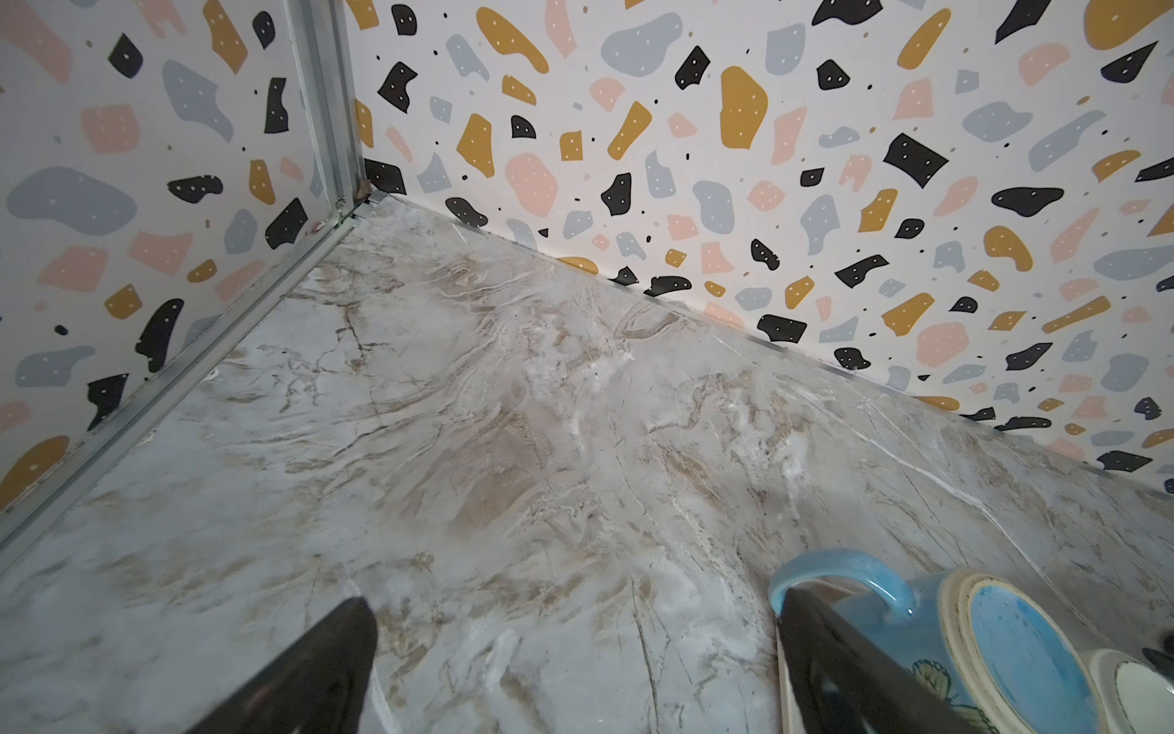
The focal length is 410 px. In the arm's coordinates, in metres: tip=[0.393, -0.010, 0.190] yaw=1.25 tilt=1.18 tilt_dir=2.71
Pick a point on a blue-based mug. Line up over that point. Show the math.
Blue-based mug: pixel (963, 630)
Where the gripper would land: (493, 692)
Error right in the image: about 0.207 m
Error up in the image: about 0.018 m
Image right, in the arm's axes = (cos(yaw), sin(yaw)) = (cos(1.25), sin(1.25)) = (0.315, 0.949)
Image up, in the arm's axes = (-sin(yaw), cos(yaw)) = (-0.949, 0.315)
Move = error right * image right + error up * image up = 0.207 * (0.315, 0.949) + 0.018 * (-0.949, 0.315) = (0.048, 0.202) m
New position = tip + move = (0.393, -0.010) + (0.048, 0.202) = (0.441, 0.192) m
Distance to move = sqrt(0.048^2 + 0.202^2) = 0.208 m
Already lined up (within 0.02 m)? 0.208 >= 0.02, so no
